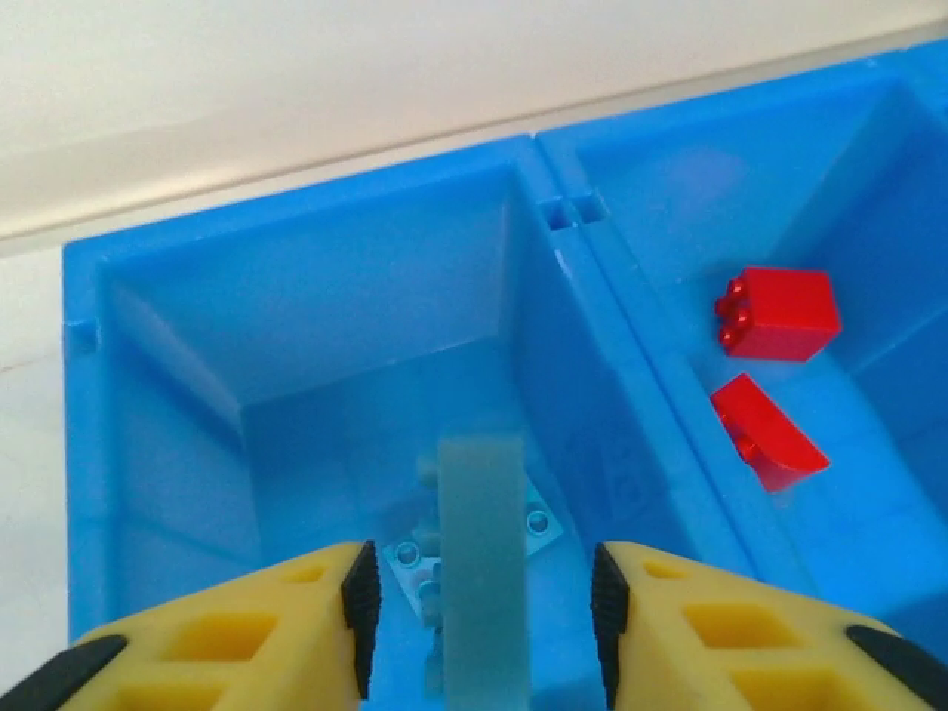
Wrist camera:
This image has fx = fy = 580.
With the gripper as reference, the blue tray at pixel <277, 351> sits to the left.
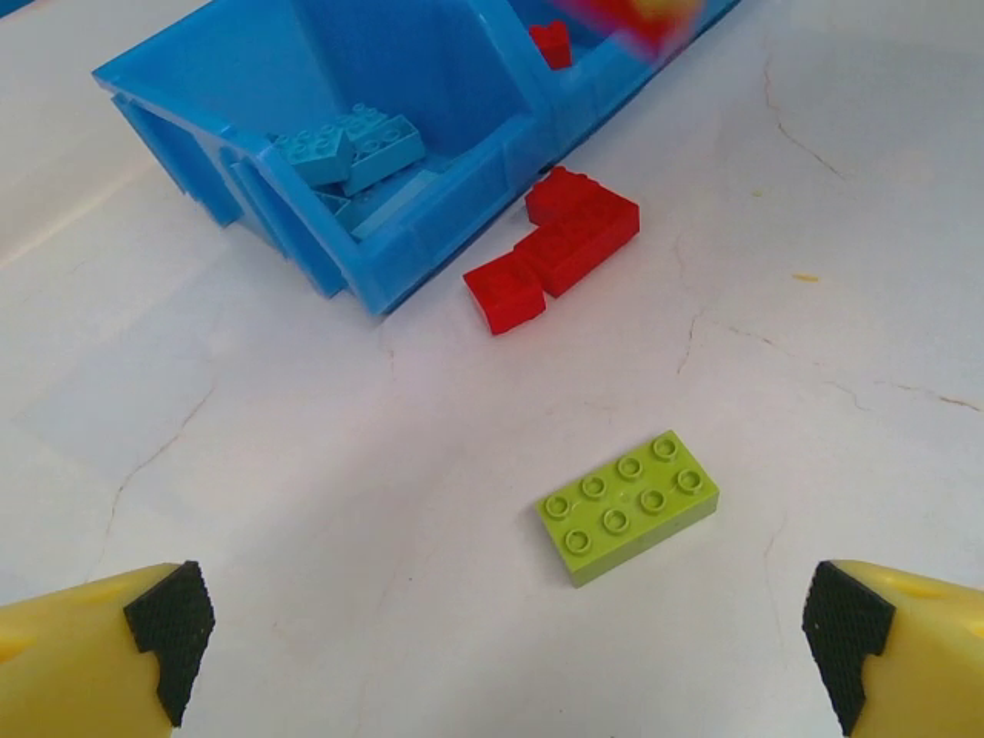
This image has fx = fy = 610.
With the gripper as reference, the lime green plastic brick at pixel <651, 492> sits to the right.
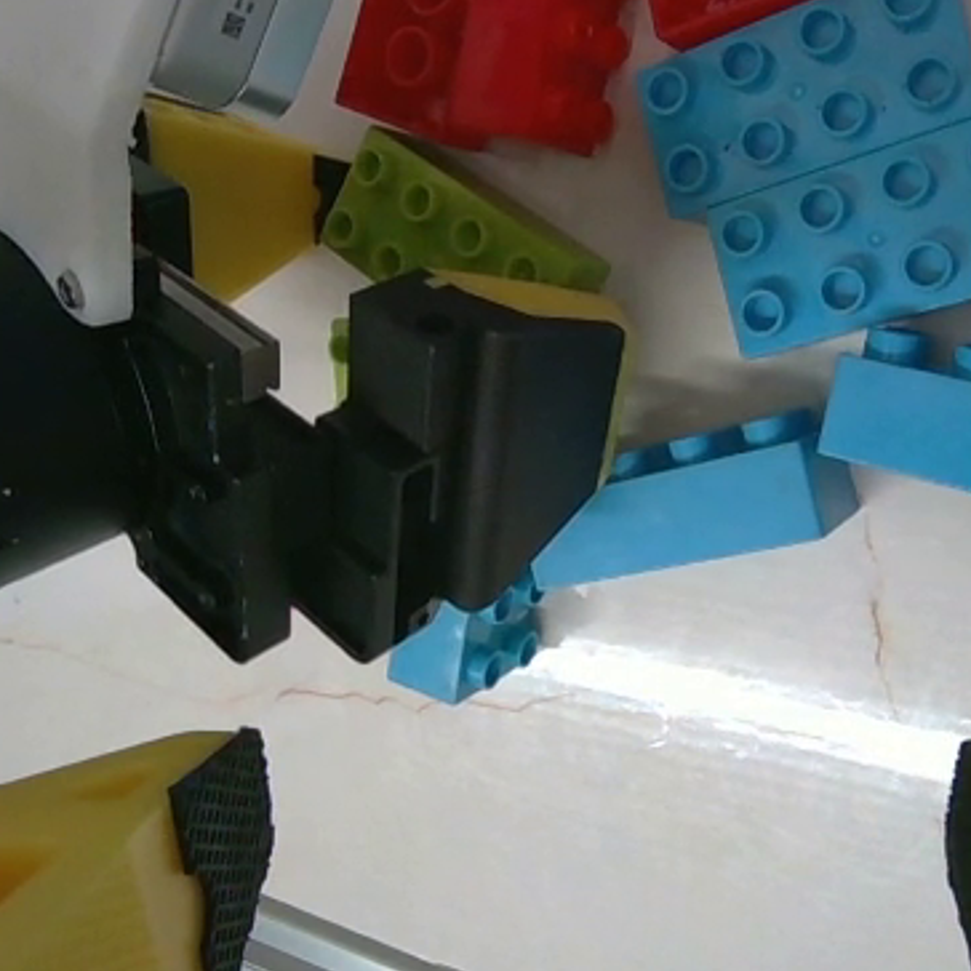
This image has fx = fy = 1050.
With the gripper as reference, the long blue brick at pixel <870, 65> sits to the right.
